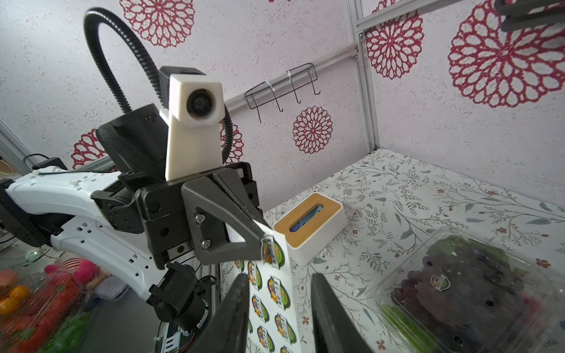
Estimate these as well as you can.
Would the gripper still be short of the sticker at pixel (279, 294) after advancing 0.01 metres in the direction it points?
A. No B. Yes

B

